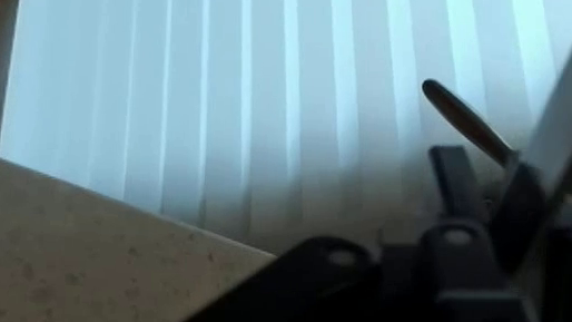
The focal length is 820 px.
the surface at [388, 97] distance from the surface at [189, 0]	10.3 in
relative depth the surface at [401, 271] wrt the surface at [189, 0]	-26.8 in
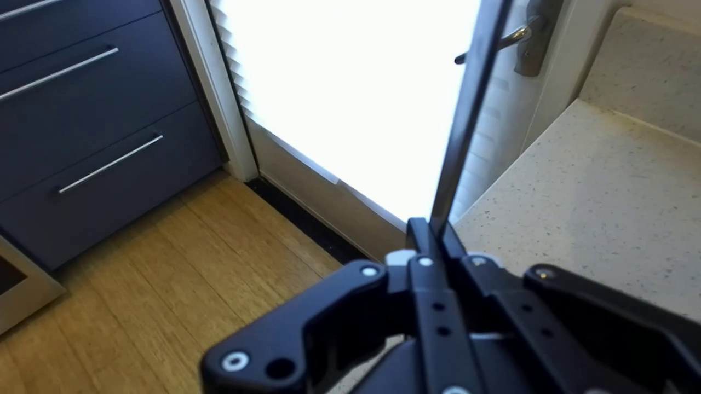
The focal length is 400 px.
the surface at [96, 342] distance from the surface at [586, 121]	55.8 in
